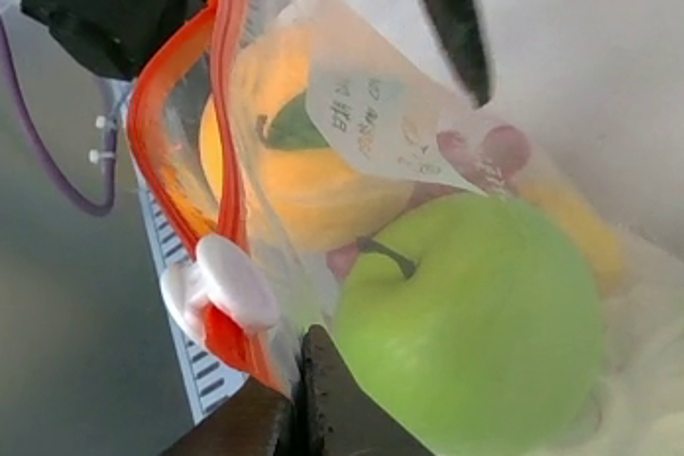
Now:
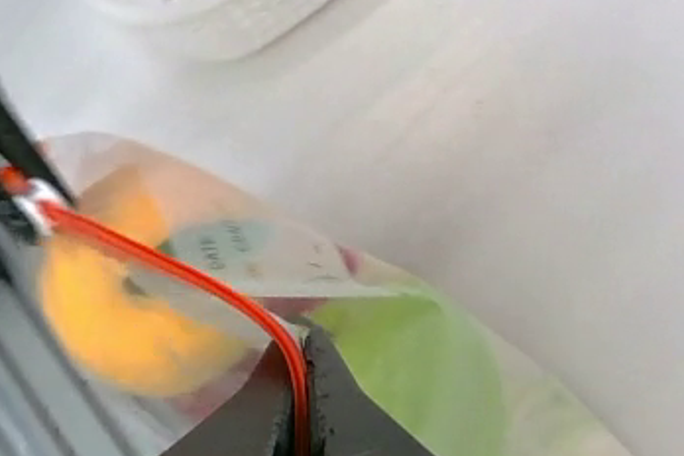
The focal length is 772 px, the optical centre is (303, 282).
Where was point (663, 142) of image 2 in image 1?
out of view
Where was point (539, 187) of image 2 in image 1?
out of view
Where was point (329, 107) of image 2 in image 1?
out of view
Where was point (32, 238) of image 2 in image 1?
moved
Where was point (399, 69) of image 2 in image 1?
out of view
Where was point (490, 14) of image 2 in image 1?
out of view
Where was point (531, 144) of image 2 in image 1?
out of view
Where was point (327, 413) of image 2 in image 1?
on the gripper
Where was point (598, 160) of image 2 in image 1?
out of view
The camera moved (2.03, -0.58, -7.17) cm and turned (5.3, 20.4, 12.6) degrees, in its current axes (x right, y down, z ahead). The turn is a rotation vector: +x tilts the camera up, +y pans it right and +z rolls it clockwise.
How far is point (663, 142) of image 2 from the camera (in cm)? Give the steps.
Match in image 1: out of view, so can't triangulate
Estimated depth ≈ 39.1 cm
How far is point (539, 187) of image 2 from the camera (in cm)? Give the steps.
Match in image 1: out of view, so can't triangulate
Estimated depth ≈ 40.4 cm
